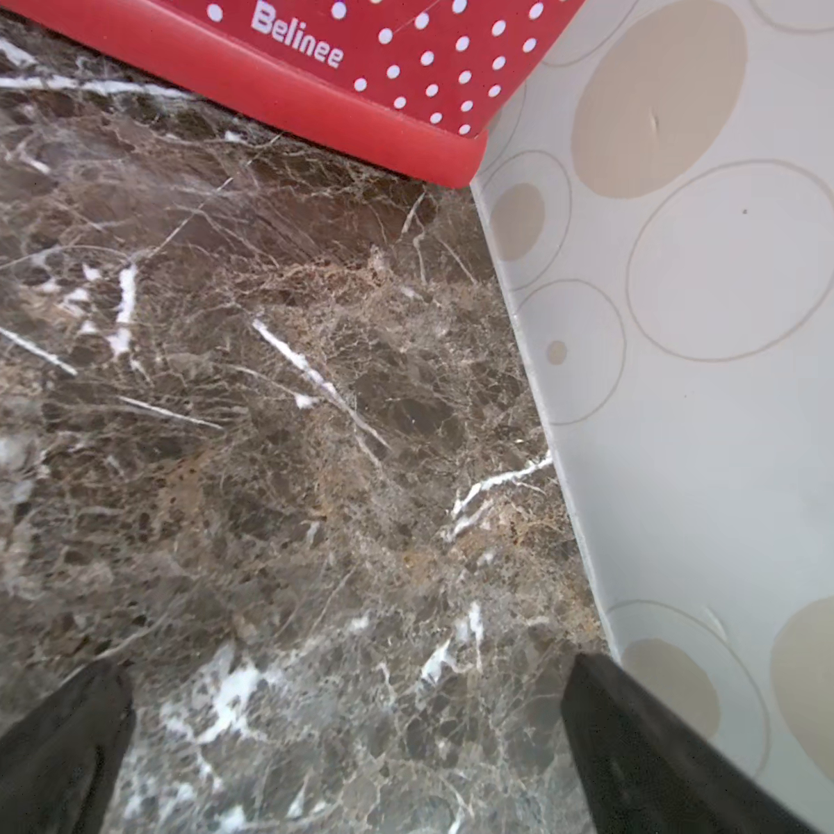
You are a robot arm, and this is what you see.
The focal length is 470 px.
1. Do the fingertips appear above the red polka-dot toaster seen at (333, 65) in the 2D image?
no
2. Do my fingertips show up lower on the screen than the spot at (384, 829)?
no
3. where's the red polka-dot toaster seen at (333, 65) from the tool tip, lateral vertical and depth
left by 1.0cm, up by 12.8cm, forward by 20.9cm
